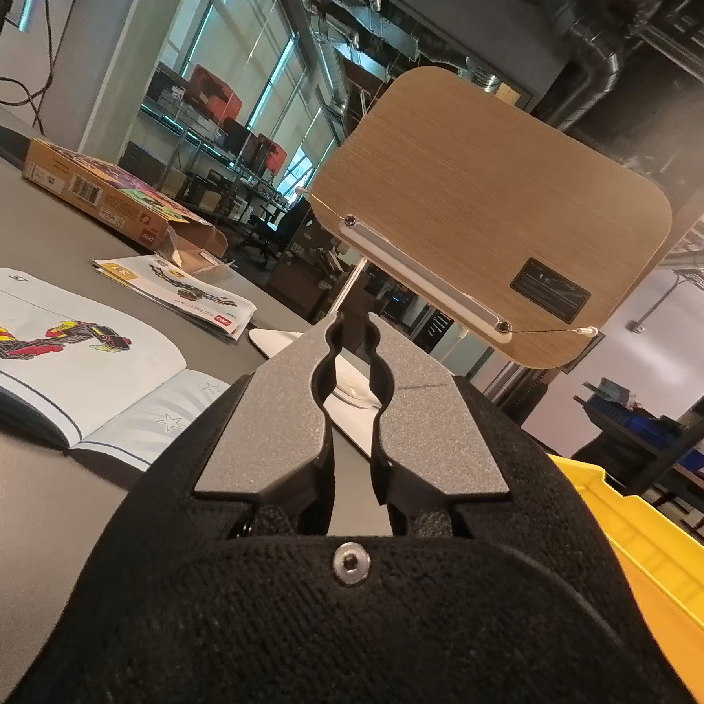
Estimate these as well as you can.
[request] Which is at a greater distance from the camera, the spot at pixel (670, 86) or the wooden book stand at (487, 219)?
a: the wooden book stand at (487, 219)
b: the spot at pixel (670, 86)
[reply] b
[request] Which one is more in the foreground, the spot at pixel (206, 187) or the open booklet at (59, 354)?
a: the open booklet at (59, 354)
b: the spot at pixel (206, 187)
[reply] a
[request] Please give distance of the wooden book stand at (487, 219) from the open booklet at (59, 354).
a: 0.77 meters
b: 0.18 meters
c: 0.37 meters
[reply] c
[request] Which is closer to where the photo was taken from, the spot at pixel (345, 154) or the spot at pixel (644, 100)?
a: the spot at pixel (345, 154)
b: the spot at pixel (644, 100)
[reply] a
